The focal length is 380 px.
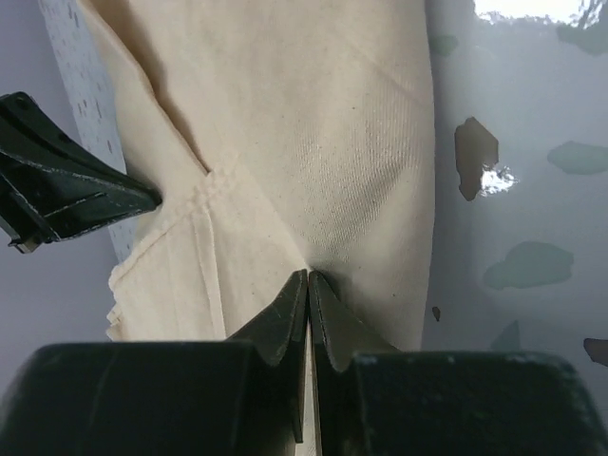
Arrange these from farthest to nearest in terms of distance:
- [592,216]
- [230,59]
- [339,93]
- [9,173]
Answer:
[9,173] → [230,59] → [339,93] → [592,216]

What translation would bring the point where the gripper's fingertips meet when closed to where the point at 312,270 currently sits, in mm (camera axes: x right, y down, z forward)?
(2, -4, -4)

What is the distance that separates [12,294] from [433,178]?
2.858 ft

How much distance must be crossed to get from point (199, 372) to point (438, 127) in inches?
3.55

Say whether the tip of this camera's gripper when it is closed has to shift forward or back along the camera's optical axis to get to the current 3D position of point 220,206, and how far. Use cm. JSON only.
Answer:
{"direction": "forward", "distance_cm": 4.5}

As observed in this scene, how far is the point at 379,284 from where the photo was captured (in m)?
0.12

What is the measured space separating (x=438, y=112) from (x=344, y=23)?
0.04m

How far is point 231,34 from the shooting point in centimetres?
15.0

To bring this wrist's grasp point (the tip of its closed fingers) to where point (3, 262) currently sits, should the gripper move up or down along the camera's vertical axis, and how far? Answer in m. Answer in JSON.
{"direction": "down", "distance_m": 0.035}

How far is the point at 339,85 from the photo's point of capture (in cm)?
11.1

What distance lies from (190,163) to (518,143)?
0.569 ft

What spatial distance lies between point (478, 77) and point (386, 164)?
30mm

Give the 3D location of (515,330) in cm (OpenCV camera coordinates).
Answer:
(5.6, 2.6, 10.2)

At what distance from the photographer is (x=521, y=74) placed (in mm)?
80

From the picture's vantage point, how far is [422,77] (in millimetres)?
91

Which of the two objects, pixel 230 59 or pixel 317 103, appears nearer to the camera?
pixel 317 103

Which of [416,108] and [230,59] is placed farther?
[230,59]

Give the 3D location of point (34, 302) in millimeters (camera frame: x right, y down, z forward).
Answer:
(-557, 138, 743)

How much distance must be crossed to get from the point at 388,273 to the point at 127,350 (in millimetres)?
89

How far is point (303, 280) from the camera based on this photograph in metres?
0.13

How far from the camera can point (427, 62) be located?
0.295 feet

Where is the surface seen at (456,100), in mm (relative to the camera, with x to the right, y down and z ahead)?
(37, -34, 94)

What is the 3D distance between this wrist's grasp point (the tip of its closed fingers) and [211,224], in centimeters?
8.2

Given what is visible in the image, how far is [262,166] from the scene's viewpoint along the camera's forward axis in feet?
0.52

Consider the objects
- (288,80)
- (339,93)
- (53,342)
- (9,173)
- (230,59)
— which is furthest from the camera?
(53,342)

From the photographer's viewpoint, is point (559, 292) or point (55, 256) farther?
point (55, 256)

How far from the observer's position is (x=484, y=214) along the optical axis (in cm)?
9.8
